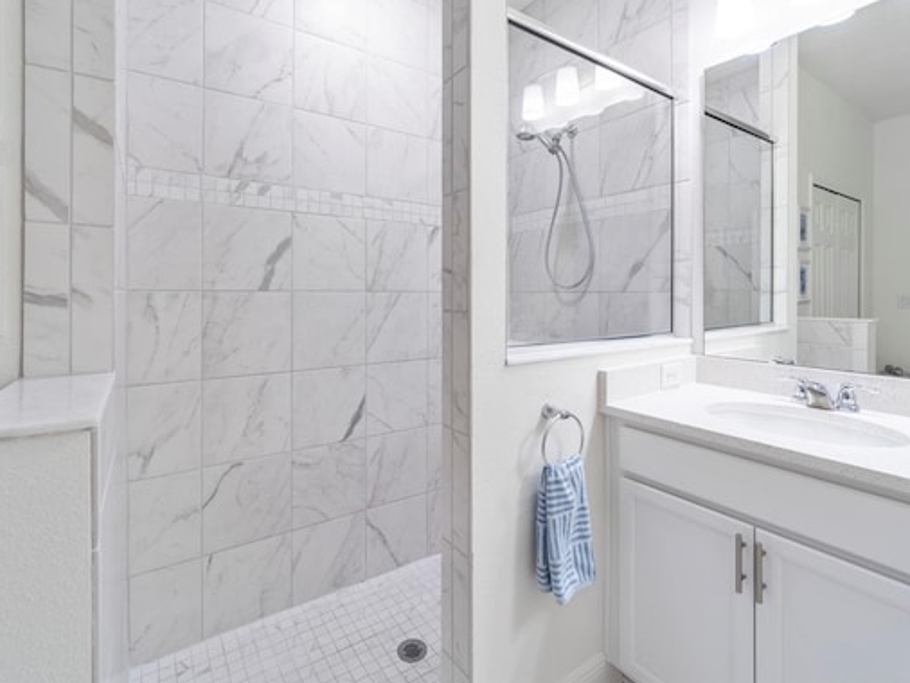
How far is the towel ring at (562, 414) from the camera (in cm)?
133.3
